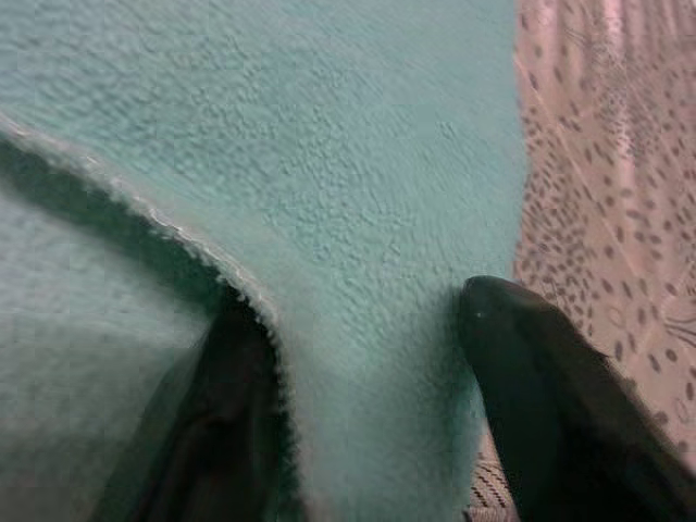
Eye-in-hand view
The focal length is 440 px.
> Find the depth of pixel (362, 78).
The camera is 0.109 m from pixel (362, 78).
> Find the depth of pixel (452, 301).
The camera is 0.106 m from pixel (452, 301).
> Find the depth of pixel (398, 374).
The camera is 0.094 m from pixel (398, 374).
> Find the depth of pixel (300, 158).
The camera is 0.094 m from pixel (300, 158).
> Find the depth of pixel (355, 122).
The camera is 0.103 m from pixel (355, 122).
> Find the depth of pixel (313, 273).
The camera is 0.089 m from pixel (313, 273).
